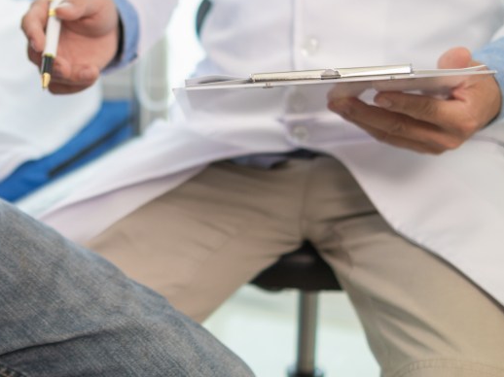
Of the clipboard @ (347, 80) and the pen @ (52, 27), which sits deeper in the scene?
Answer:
Given the clipboard @ (347, 80) and the pen @ (52, 27), the farther one from the lens is the pen.
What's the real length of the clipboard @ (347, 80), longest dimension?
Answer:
The length of the clipboard @ (347, 80) is about 0.284 m.
